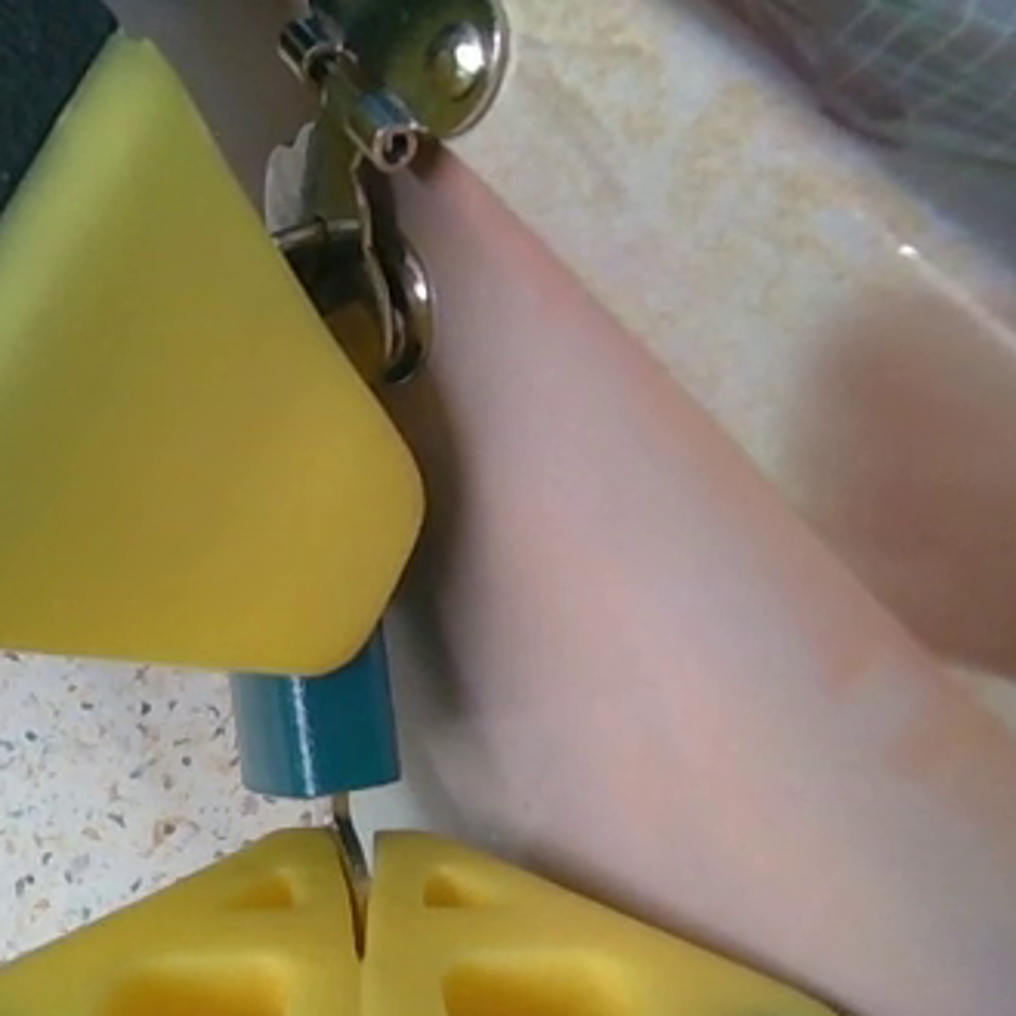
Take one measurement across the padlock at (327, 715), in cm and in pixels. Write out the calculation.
Physical span ≈ 1.3 cm
Edges: (238, 727), (391, 708)
Span in pixels = sqrt((391 - 238)^2 + (727 - 708)^2) = 154 px
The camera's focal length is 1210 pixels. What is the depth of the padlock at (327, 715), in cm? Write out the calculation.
Distance = focal length * physical span / span in pixels = 1210 * 1.3 / 154 = 10.2 cm
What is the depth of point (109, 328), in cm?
6.6
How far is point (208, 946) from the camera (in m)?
0.072
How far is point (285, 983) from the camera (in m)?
0.069
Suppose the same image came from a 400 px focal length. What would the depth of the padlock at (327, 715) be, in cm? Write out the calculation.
Distance = focal length * physical span / span in pixels = 400 * 1.3 / 154 = 3.4 cm
